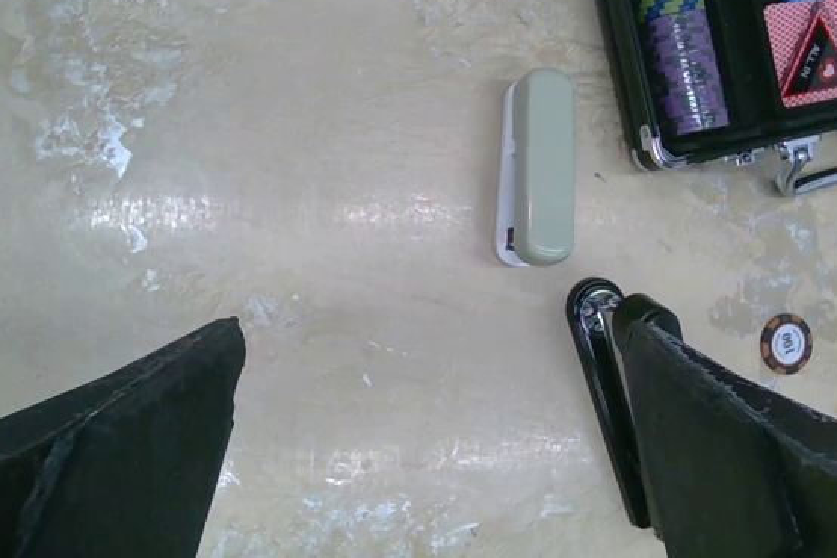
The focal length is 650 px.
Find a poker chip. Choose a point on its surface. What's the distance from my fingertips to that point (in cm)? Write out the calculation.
Where the fingertips would meet: pixel (434, 332), depth ≈ 14.8 cm
Poker chip: pixel (786, 333), depth ≈ 42.4 cm
Ahead = object depth - fingertip depth = 42.4 - 14.8 = 27.6 cm
Right of the fingertips ≈ 21.6 cm
Down from the fingertips ≈ 4.7 cm
Total distance = sqrt(ahead^2 + right^2 + down^2) = sqrt(27.6^2 + 21.6^2 + 4.7^2) = 35.4 cm
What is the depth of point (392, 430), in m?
0.35
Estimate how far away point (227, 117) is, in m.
0.33
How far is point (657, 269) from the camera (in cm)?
40.2
